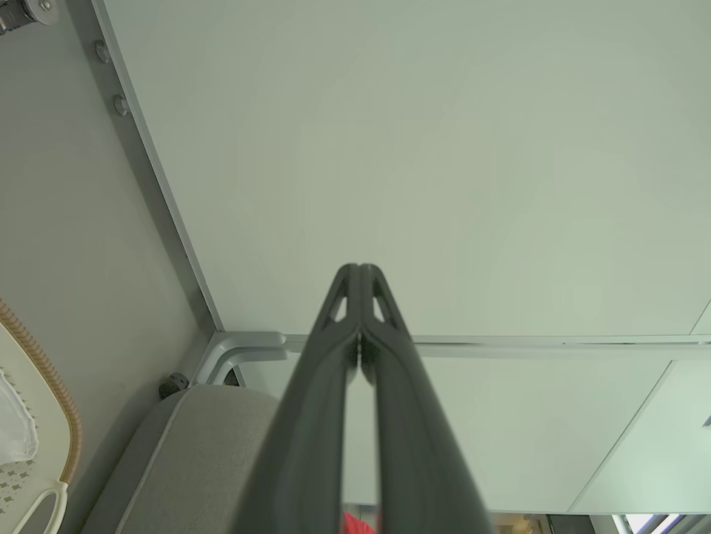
Input: If I'm looking through this camera, how far away is the basket at x=33, y=355? Reply in plain English.
Output: Estimated at 349 millimetres.
Input: If I'm looking through this camera, how far away is the surface at x=279, y=227? Reply in plain English.
Output: Estimated at 725 millimetres.
Input: If I'm looking through this camera, how far away is the surface at x=625, y=103? Reply in plain English.
Output: Estimated at 528 millimetres.
Input: If I'm looking through this camera, how far away is the surface at x=192, y=478? Reply in plain English.
Output: Estimated at 560 millimetres.
Input: If I'm looking through this camera, how far away is the surface at x=436, y=363? Reply in plain English.
Output: Estimated at 947 millimetres.
Input: If I'm looking through this camera, how far away is the surface at x=646, y=228? Reply in plain English.
Output: Estimated at 652 millimetres.
